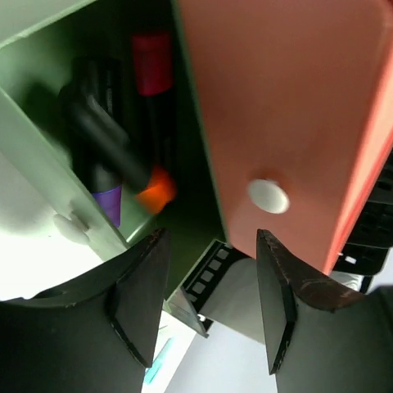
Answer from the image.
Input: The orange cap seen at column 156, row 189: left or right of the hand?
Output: Left, as far as I can tell.
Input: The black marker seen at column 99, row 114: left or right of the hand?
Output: Left, as far as I can tell.
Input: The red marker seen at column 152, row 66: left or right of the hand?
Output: Left, as far as I can tell.
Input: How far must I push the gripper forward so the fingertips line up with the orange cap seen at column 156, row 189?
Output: It's 57 mm.
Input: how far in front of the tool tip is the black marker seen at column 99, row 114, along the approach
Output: Approx. 56 mm.
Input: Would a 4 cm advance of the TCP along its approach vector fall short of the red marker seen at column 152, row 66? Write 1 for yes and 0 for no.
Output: 1
